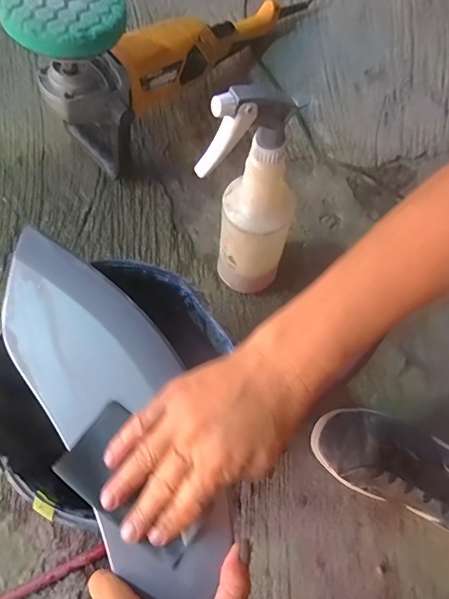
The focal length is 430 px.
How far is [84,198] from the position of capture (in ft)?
2.253

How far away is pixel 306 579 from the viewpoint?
512mm

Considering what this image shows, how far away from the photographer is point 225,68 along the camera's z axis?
0.784 metres

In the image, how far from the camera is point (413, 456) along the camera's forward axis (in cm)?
51.0

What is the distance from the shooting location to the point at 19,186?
2.273 ft

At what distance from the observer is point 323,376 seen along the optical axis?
0.296 metres

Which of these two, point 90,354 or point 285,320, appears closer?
point 285,320

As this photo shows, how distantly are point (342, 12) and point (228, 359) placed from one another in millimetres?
783

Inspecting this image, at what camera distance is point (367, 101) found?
2.553ft

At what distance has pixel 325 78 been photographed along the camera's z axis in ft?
2.554

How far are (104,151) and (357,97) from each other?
43.0 cm

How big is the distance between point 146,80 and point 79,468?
1.707 ft

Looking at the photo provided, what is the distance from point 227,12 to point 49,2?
1.416 ft

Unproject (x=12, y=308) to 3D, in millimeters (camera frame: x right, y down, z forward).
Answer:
(-176, 10, 349)

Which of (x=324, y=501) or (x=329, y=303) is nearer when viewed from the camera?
(x=329, y=303)

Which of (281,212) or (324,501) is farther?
(324,501)

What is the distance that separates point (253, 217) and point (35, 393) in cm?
29.4

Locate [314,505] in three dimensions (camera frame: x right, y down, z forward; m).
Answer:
(0.117, 0.273, 0.547)

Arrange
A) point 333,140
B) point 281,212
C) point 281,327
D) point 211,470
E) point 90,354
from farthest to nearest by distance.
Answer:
point 333,140 > point 281,212 > point 90,354 > point 281,327 > point 211,470

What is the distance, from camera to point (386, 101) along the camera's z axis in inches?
30.71

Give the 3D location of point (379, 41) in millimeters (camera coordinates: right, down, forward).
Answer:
(262, -432, 815)

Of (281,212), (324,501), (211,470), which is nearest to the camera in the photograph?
(211,470)

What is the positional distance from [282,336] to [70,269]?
0.616ft
